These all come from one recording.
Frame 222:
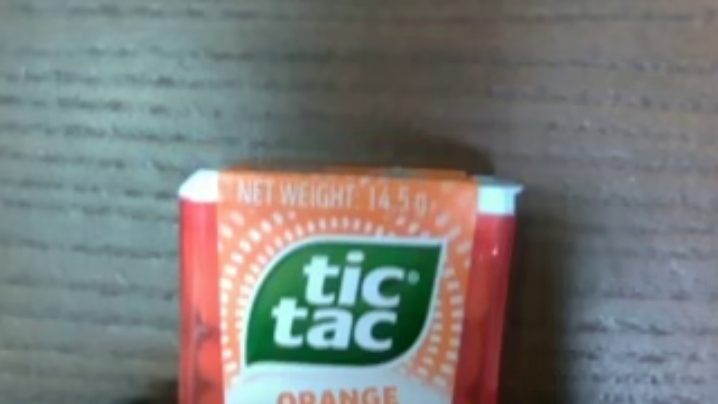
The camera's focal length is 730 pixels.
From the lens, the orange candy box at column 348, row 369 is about 3.2 in away.
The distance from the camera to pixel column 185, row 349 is 3.2 in.
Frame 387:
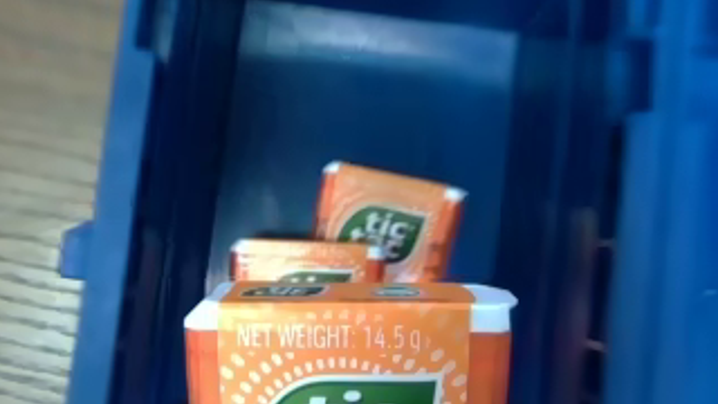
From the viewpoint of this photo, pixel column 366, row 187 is 7.0 in away.
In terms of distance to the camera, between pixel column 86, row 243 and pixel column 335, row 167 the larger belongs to pixel column 335, row 167.
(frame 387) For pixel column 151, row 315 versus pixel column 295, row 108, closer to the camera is pixel column 151, row 315.
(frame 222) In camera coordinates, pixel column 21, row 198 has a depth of 3.8 in.
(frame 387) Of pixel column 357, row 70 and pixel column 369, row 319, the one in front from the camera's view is pixel column 369, row 319.
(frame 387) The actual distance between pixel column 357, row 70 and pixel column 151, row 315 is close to 3.8 in.
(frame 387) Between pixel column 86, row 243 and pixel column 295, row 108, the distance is 3.6 in.
